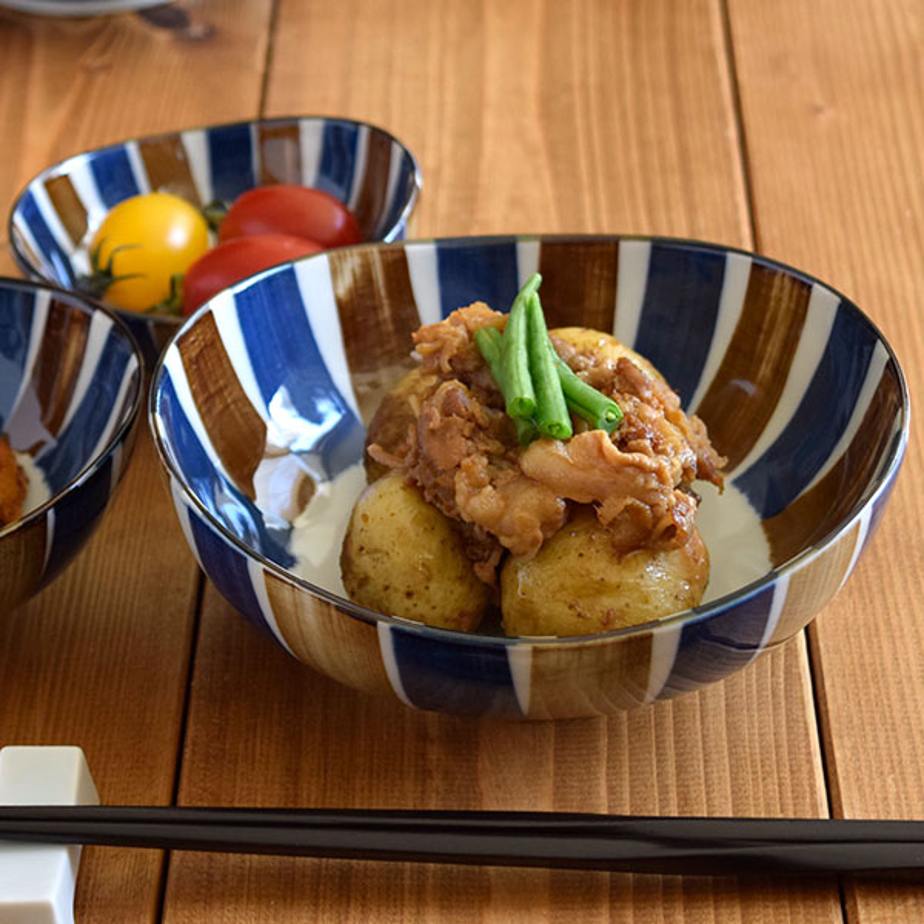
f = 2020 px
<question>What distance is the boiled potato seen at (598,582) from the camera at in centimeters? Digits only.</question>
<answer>39.4</answer>
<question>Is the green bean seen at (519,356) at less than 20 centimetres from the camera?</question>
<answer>No.</answer>
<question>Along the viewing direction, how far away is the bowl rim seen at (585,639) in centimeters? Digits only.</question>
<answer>36.3</answer>
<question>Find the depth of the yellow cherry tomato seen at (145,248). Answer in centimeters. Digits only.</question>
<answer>54.1</answer>
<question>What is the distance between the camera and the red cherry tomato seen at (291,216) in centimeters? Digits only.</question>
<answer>54.1</answer>
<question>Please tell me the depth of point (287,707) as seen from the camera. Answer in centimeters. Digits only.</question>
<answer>42.3</answer>
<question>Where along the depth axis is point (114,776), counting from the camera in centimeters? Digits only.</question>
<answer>41.2</answer>
